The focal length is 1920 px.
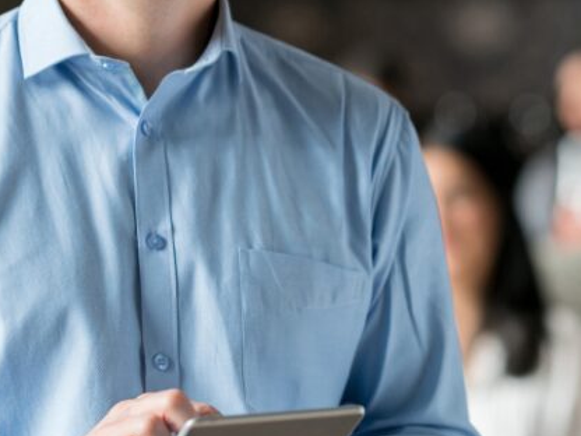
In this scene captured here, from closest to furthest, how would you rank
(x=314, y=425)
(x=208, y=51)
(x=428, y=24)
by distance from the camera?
(x=314, y=425)
(x=208, y=51)
(x=428, y=24)

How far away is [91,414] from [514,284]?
7.74ft

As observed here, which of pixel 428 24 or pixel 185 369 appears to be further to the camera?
pixel 428 24

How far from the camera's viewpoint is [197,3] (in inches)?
63.8

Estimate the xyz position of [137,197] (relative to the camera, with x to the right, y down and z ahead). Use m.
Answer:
(-0.13, -0.02, 1.59)

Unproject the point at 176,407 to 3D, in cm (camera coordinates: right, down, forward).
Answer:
(-8, 13, 135)

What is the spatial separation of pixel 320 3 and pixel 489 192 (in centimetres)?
531

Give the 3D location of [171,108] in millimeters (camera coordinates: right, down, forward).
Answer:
(-102, -93, 1629)

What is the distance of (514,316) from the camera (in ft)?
12.4

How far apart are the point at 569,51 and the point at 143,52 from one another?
300 inches

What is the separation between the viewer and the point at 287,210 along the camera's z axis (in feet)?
5.33

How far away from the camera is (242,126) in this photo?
165 centimetres

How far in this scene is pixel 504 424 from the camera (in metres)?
3.76

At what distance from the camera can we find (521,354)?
3748mm

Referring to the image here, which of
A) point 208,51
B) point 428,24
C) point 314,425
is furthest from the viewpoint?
point 428,24

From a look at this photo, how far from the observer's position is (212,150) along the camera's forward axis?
1627 millimetres

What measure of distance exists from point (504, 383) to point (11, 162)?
7.64ft

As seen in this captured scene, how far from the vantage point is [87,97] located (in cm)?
162

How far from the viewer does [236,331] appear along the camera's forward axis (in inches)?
61.9

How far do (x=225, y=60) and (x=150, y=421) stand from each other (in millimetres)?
432

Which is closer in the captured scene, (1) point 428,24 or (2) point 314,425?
(2) point 314,425

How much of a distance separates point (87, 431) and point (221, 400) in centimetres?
11

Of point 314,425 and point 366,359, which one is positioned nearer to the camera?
point 314,425
